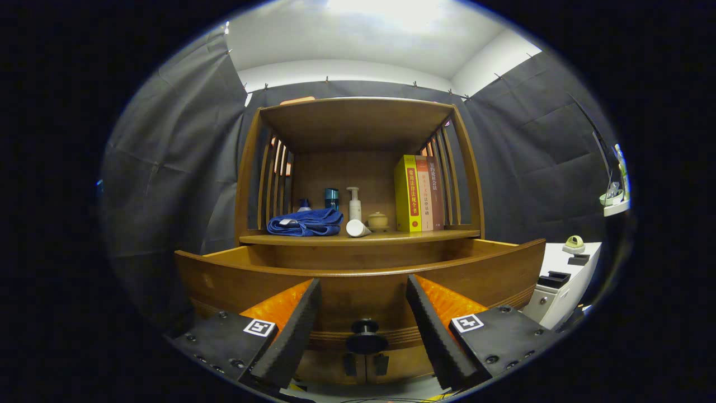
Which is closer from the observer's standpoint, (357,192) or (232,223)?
(357,192)

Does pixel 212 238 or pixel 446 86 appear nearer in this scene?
pixel 212 238

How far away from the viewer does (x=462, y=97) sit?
1.395 m

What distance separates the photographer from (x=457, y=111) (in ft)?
1.398

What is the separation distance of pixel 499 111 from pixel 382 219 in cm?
164.4

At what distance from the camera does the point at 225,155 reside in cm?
99.1

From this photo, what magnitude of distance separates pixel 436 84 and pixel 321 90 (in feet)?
4.229

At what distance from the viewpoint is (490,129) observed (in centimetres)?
123.8

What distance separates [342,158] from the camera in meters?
0.811

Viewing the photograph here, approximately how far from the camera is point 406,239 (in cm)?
36.6

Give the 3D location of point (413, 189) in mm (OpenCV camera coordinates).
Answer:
(169, -74, 592)

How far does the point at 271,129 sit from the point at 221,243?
0.875 m

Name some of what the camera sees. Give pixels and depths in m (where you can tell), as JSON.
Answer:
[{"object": "folded blue towel", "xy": [305, 222], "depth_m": 0.483}, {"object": "small dark round drawer knob", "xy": [365, 340]}, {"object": "white tube", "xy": [357, 228], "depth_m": 0.433}, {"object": "curved brown wooden drawer", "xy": [358, 285]}, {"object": "small tan lidded jar", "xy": [378, 221], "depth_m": 0.684}, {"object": "white pump bottle", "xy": [354, 203], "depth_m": 0.739}]

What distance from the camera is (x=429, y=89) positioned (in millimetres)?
1353

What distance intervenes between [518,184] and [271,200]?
1.593 m

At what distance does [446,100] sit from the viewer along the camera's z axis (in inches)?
52.65

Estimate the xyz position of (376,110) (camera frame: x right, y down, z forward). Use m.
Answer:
(0.042, -0.342, 0.481)

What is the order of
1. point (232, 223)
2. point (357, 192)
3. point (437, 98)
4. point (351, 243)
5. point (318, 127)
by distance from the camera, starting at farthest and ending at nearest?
point (437, 98) → point (232, 223) → point (357, 192) → point (318, 127) → point (351, 243)
